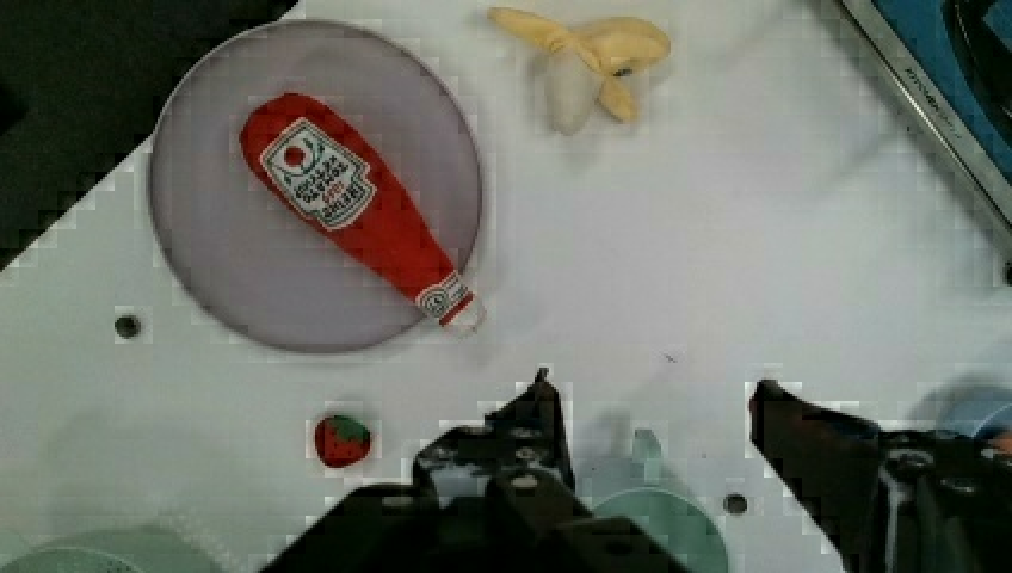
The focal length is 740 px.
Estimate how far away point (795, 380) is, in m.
0.551
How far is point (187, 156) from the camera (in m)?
0.539
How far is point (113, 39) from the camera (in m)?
1.109
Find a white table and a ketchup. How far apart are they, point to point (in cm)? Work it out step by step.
White table: pixel (729, 239), depth ≈ 55.5 cm
Ketchup: pixel (359, 216), depth ≈ 50.3 cm
Gap in the image plane ≈ 26.7 cm
Depth gap = 55.5 - 50.3 = 5.2 cm
Total distance = √(gap in the image plane² + depth gap²) = √(26.7² + 5.2²) = 27.2 cm
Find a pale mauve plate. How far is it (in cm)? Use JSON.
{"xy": [225, 287], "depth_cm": 54.4}
